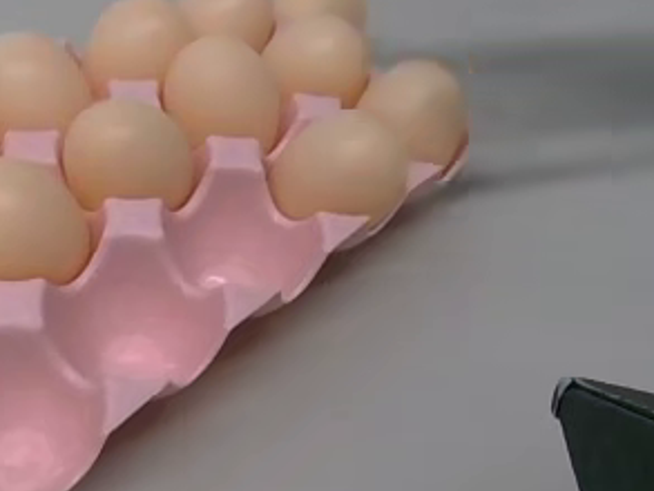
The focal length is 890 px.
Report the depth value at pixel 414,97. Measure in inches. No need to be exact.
12 inches

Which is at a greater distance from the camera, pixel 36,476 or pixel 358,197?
Pixel 358,197

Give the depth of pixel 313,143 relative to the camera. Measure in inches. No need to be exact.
11 inches

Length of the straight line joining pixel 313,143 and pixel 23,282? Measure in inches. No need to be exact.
4 inches

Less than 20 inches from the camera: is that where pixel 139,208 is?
Yes

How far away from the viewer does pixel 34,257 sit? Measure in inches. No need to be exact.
9 inches

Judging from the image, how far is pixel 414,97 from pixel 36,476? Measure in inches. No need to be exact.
7 inches

